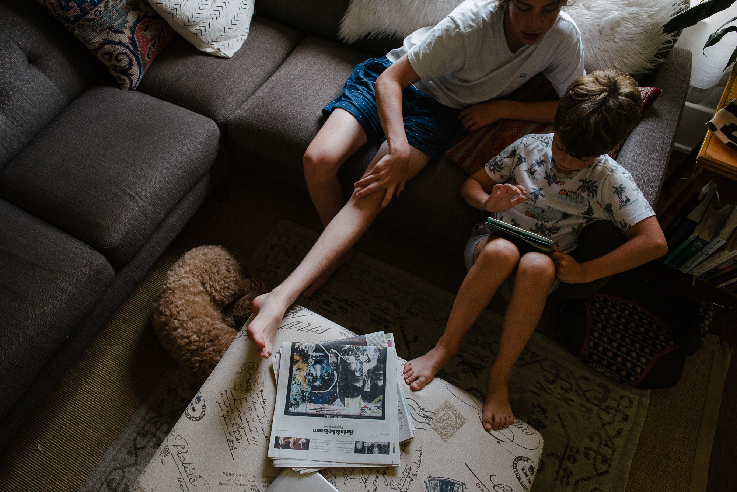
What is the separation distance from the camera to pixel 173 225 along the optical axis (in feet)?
4.82

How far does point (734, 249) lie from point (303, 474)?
4.72ft

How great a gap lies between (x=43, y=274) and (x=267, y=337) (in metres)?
0.67

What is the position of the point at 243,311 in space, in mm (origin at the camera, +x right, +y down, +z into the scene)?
(-440, 229, 1425)

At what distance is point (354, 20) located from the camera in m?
1.56

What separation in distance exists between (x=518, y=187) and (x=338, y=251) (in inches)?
22.0

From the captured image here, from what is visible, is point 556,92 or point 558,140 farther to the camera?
point 556,92

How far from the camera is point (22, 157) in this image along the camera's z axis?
1.34 metres

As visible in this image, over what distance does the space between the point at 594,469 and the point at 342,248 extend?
3.38 ft

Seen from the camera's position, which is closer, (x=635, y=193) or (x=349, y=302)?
(x=635, y=193)

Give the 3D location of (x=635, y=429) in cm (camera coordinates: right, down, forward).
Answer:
(85, 59, 130)

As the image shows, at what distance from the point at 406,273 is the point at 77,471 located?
4.10ft

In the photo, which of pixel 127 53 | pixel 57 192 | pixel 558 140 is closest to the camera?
pixel 558 140

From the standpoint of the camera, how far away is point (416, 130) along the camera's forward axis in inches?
52.8

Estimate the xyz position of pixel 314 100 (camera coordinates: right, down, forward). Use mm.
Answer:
(-196, -531, 1481)

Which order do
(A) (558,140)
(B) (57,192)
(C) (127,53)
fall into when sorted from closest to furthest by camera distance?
1. (A) (558,140)
2. (B) (57,192)
3. (C) (127,53)

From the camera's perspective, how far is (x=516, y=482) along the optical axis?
36.9 inches

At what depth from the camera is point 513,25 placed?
1081mm

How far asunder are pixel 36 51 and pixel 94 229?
741mm

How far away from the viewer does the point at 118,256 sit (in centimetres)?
127

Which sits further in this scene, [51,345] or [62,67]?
[62,67]

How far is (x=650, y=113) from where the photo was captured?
48.9 inches

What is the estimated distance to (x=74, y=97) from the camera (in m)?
1.52
